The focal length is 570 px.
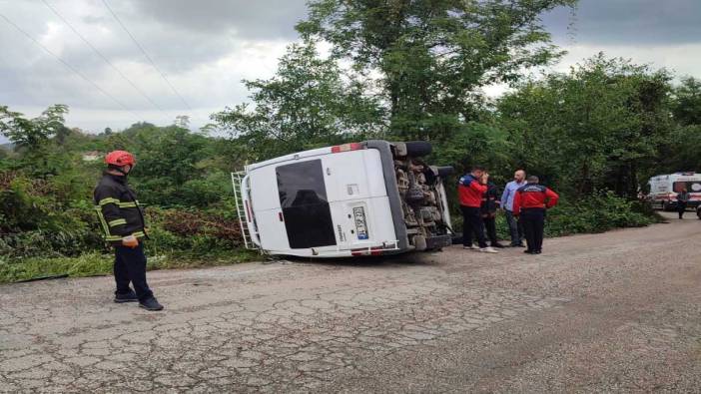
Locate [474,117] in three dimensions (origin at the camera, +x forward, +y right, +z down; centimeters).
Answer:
(1435, 316, -203)

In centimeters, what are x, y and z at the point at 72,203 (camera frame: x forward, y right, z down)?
(1073, -528, 13)

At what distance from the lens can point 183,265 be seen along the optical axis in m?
9.17

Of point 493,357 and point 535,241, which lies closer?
point 493,357

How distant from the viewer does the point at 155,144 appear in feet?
51.0

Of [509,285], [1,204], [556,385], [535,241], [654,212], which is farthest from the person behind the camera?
[654,212]

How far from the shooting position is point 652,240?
13.7 m

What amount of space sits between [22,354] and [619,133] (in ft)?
76.2

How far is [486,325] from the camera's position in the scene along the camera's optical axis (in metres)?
5.65

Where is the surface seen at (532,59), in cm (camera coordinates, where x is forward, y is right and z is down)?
(1487, 479, -362)

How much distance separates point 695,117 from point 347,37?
3689cm

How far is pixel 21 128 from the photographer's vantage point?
39.2ft

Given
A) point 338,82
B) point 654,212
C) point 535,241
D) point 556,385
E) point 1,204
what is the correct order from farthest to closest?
point 654,212 → point 338,82 → point 535,241 → point 1,204 → point 556,385

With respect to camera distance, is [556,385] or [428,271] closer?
[556,385]

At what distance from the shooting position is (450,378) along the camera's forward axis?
419 cm

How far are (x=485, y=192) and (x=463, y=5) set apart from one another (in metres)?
6.22

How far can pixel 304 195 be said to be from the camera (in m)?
9.33

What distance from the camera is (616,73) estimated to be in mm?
25828

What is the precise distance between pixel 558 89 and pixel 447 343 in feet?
62.2

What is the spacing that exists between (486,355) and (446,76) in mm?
9611

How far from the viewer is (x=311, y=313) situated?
593 centimetres

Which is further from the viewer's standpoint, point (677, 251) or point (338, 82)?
point (338, 82)

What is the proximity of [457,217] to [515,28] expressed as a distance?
5332mm
